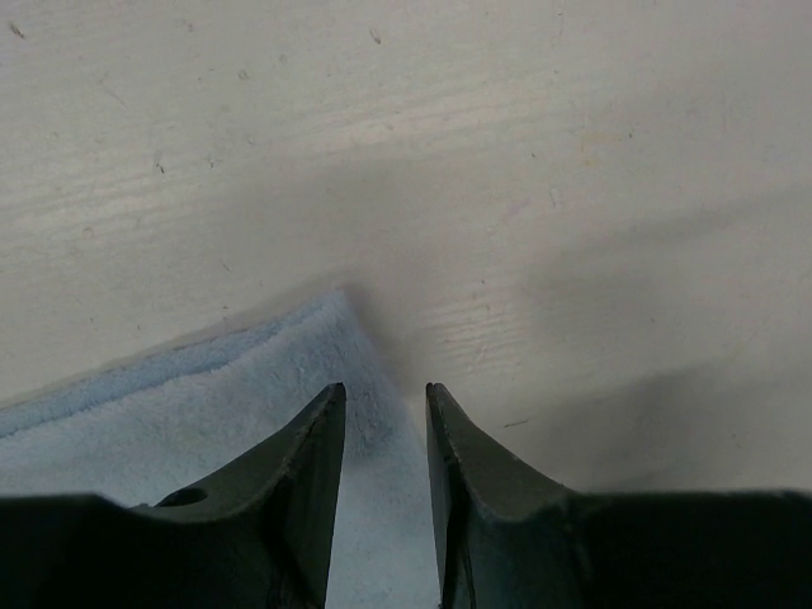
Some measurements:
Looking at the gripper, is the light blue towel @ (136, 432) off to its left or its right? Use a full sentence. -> Compared with the jaws, the light blue towel @ (136, 432) is off to the left.
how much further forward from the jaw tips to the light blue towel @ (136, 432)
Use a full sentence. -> For the fingertips to be even with the light blue towel @ (136, 432), the arm must advance 0.7 cm.
